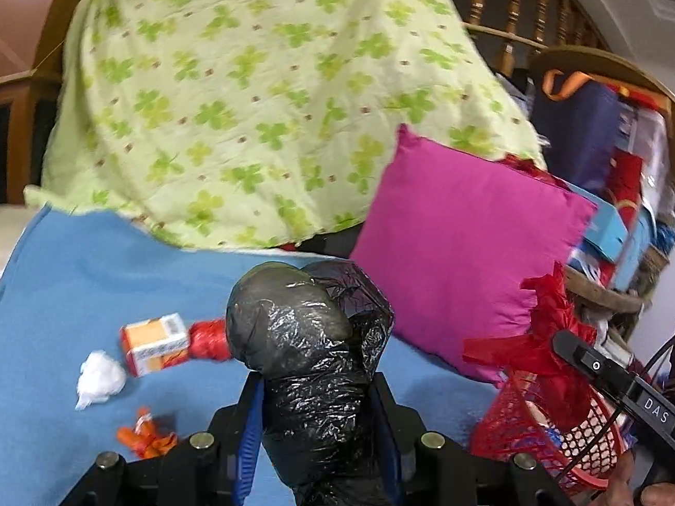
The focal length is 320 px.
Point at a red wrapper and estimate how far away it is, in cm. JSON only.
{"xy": [209, 340], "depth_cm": 39.3}
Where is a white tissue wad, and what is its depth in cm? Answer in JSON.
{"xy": [99, 380], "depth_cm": 29.4}
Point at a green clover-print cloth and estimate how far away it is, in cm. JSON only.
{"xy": [261, 100], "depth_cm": 84.8}
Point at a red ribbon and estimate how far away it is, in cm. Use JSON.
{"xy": [545, 343], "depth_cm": 17.6}
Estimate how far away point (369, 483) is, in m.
0.10
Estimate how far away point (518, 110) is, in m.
0.60
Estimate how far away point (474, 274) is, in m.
0.44
